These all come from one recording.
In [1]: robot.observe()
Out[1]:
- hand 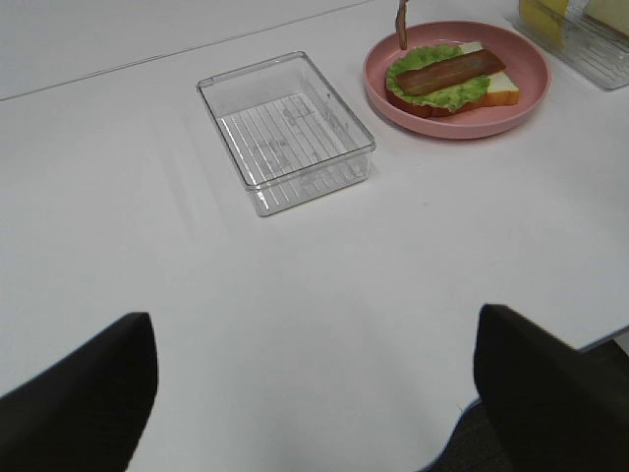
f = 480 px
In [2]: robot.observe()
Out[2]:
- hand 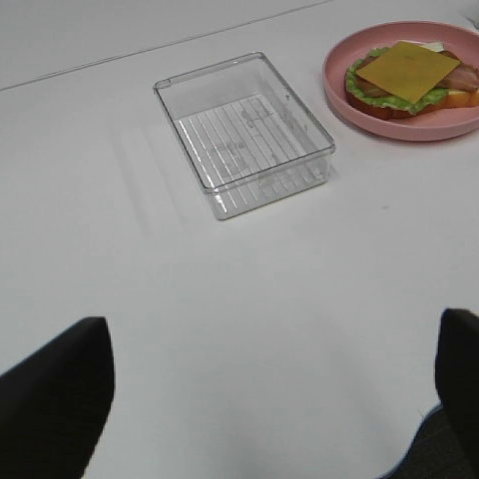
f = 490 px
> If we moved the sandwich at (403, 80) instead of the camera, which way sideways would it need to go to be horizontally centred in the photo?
left
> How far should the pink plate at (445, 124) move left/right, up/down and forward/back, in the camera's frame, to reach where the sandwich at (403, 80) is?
4.3 centimetres to the left, 5.0 centimetres up, 0.9 centimetres forward
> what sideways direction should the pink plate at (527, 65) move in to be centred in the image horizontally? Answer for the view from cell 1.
left
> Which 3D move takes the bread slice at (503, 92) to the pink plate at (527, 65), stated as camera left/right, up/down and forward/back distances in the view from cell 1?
4.1 centimetres to the right, 4.0 centimetres up, 3.5 centimetres forward
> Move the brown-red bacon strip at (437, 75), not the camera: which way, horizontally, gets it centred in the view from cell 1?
left
